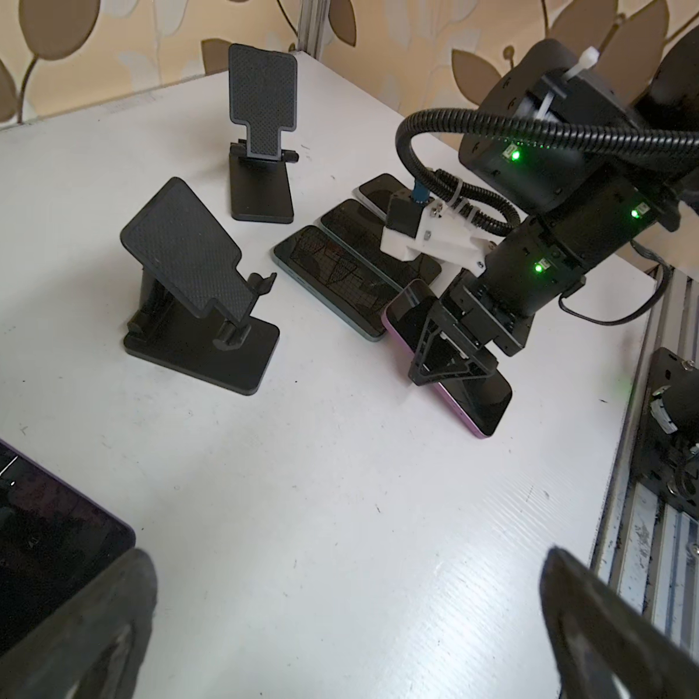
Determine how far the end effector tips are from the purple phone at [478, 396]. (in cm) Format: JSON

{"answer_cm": 30.3}

